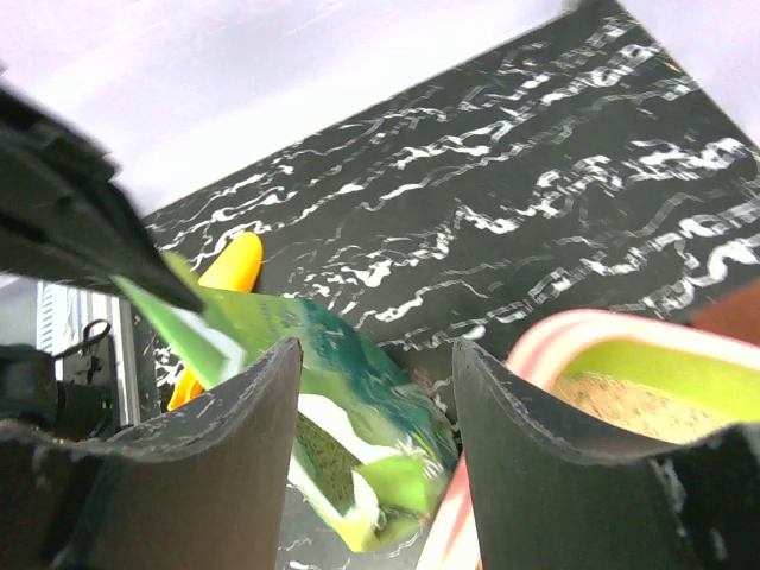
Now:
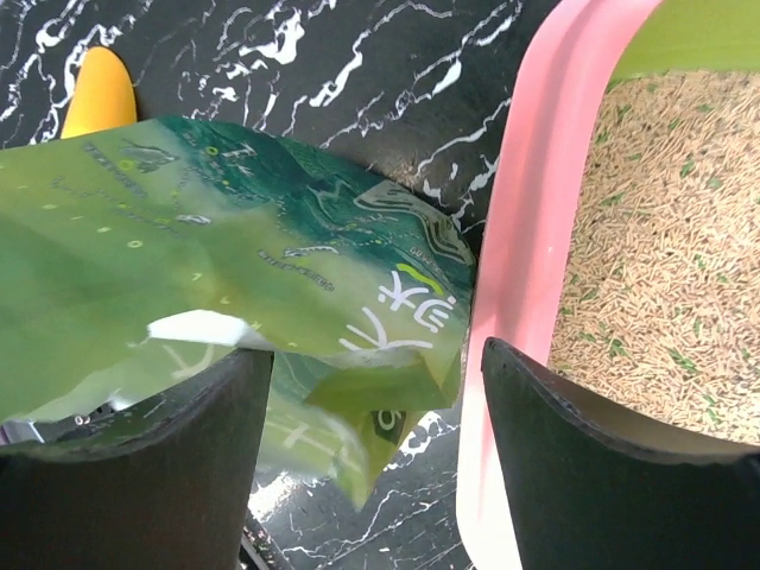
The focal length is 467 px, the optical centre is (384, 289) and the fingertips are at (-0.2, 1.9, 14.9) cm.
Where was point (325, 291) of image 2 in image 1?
[368, 430]
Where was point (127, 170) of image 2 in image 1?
[275, 322]
